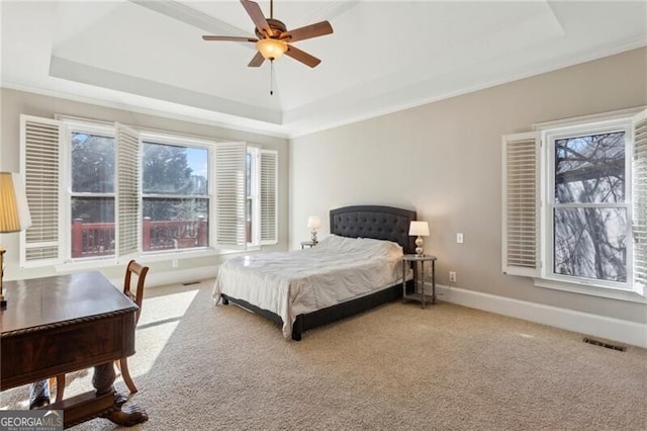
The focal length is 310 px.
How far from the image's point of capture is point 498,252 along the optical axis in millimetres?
3854

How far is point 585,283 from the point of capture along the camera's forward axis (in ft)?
10.7

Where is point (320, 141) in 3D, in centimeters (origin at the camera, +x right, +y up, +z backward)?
(-5, 144, -611)

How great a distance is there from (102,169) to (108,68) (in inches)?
57.1

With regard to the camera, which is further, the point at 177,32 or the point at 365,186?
the point at 365,186

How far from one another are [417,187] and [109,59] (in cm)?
441

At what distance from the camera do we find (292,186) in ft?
22.2

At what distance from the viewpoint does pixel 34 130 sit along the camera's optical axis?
3932mm

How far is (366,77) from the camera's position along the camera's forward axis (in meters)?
4.58

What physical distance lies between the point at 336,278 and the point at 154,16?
3.65 meters

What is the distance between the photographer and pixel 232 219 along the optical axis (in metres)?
5.82

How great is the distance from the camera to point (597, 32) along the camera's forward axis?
2.87 metres

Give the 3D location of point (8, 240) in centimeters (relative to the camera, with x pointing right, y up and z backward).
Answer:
(-386, -30, -385)

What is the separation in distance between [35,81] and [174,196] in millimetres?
2253

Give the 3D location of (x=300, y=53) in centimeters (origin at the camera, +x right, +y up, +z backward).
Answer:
(-20, 145, -281)

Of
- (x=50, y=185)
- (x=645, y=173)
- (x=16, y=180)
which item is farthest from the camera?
(x=50, y=185)

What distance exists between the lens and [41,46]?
3025 millimetres

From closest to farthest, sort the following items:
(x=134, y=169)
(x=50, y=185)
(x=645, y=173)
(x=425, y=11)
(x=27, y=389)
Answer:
(x=27, y=389), (x=645, y=173), (x=425, y=11), (x=50, y=185), (x=134, y=169)

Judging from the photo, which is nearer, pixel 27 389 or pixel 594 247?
pixel 27 389

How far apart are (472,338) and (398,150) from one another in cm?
284

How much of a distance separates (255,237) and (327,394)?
444 cm

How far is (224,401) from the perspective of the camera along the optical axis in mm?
2152

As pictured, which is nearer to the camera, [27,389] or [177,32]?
[27,389]
